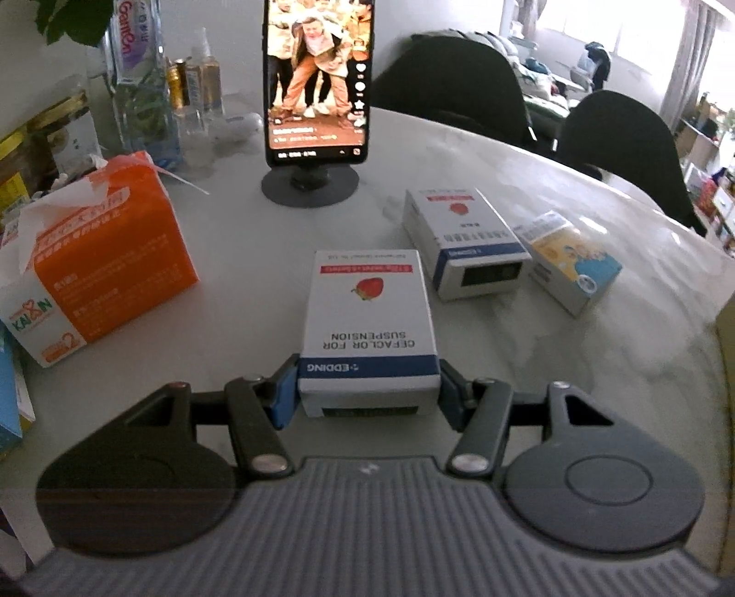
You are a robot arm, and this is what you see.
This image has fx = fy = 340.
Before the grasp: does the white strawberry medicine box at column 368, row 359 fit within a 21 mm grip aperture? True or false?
false

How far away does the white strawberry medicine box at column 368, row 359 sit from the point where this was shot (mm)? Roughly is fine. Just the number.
121

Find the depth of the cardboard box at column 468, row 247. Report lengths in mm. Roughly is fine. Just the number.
188

